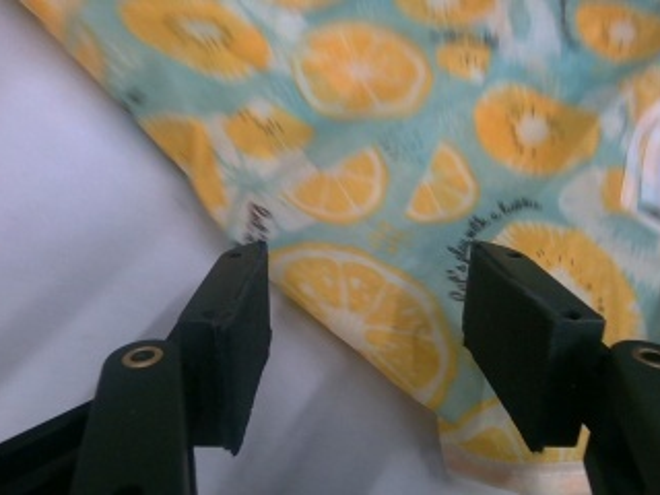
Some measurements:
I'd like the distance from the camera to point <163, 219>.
~5 inches.

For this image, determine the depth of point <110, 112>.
~5 inches.

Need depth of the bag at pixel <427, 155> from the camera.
~5 inches.

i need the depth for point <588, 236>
~5 inches.

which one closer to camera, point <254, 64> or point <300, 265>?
Point <300, 265>.

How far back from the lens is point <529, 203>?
~5 inches.

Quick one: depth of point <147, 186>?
~5 inches.

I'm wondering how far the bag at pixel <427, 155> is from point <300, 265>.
~2 inches.

